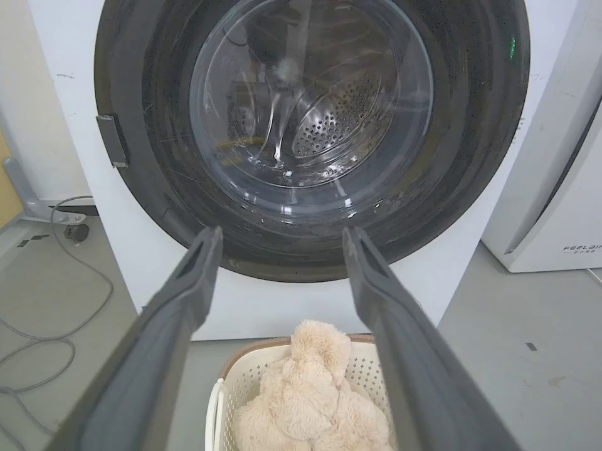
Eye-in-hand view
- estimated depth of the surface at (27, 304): 72 centimeters
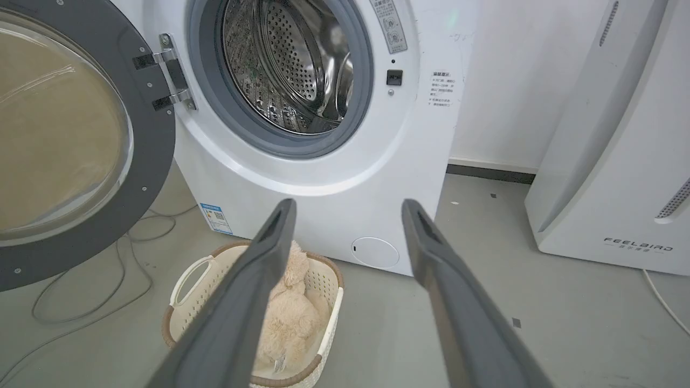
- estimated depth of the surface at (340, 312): 60 centimeters
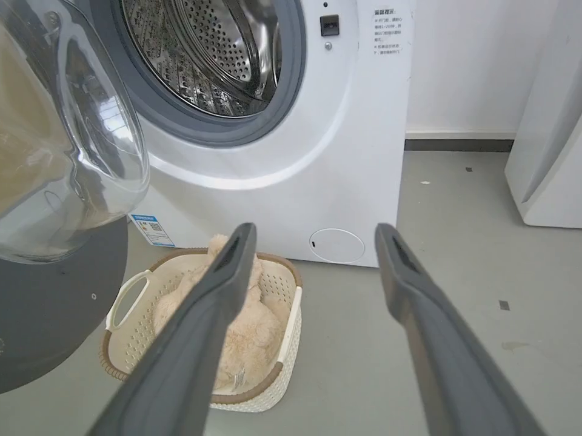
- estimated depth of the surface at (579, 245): 60 centimeters
